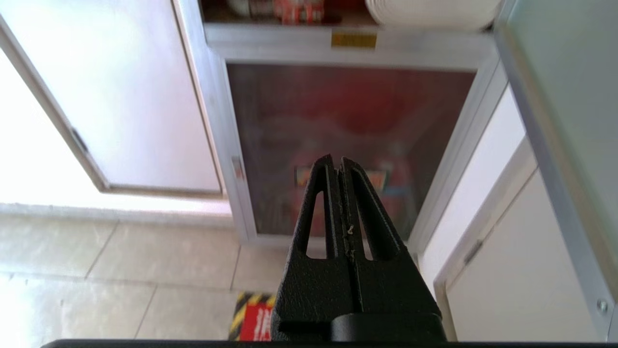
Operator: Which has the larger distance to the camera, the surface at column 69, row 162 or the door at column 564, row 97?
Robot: the surface at column 69, row 162
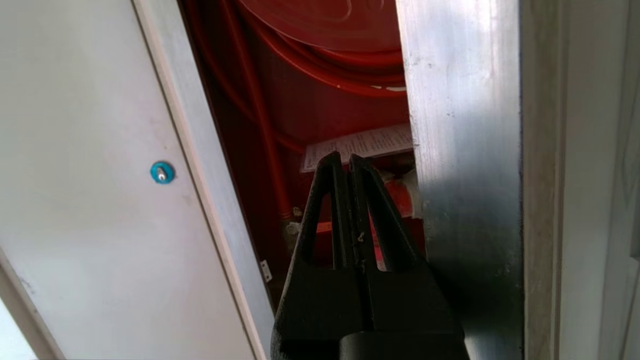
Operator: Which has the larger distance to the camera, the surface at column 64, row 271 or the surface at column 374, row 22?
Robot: the surface at column 64, row 271
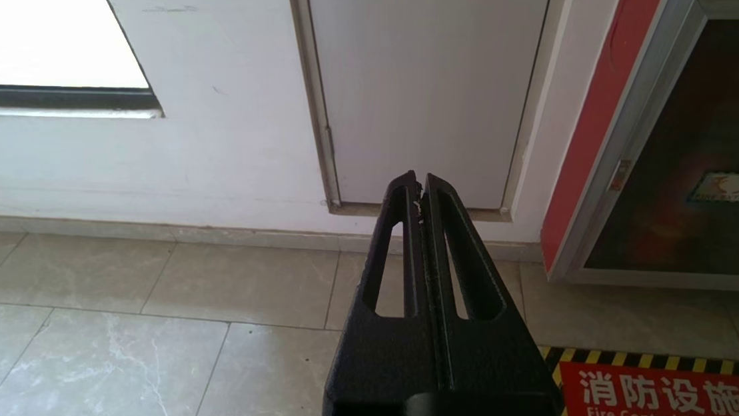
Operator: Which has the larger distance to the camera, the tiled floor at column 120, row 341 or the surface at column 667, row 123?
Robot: the tiled floor at column 120, row 341
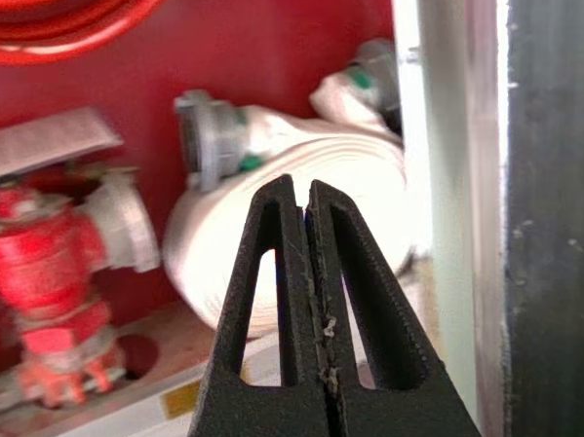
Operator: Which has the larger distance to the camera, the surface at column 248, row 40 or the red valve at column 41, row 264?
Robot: the surface at column 248, row 40
